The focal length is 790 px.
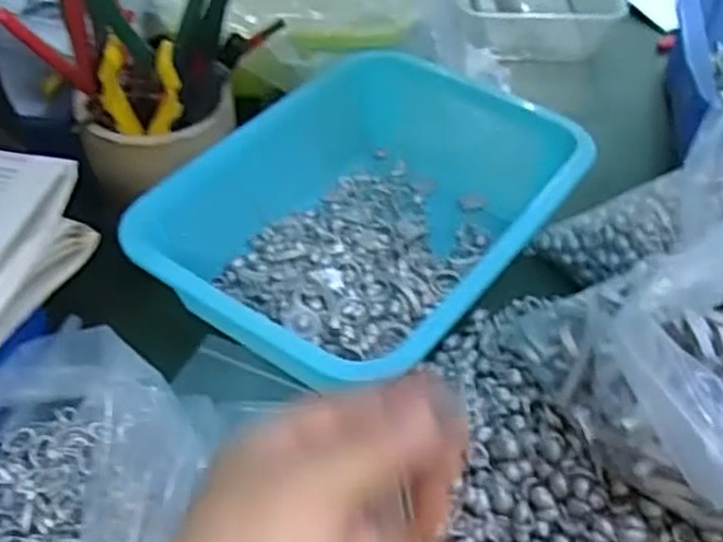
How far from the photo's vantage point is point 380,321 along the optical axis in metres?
0.48

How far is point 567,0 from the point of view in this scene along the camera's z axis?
79.5cm

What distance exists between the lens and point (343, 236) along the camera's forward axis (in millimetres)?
532

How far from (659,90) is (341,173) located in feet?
0.99

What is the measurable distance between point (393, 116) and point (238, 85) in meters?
0.12

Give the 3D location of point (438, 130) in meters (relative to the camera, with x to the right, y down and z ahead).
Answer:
(0.056, -0.103, 0.582)

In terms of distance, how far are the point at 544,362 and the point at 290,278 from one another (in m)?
0.18

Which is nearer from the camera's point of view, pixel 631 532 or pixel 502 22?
pixel 631 532

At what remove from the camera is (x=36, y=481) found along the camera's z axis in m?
0.37

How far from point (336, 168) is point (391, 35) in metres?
0.11

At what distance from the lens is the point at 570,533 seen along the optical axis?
35.8 cm

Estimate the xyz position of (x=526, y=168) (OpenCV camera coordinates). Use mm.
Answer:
(116, -72, 560)

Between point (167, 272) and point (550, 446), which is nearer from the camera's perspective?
point (550, 446)

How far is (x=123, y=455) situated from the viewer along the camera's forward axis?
1.264 ft

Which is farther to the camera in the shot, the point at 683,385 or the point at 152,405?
the point at 152,405

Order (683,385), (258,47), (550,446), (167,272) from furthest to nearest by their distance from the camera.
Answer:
(258,47)
(167,272)
(550,446)
(683,385)

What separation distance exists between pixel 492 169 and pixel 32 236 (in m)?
0.33

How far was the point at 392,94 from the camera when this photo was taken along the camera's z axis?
578mm

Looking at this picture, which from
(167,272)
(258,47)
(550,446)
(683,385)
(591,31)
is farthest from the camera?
(591,31)

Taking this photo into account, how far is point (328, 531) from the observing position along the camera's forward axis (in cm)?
23.4

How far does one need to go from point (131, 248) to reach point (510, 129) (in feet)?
0.92

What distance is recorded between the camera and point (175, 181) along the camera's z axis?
476 mm

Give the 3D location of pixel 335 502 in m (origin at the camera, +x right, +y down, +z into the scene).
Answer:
(-0.008, 0.069, 0.236)
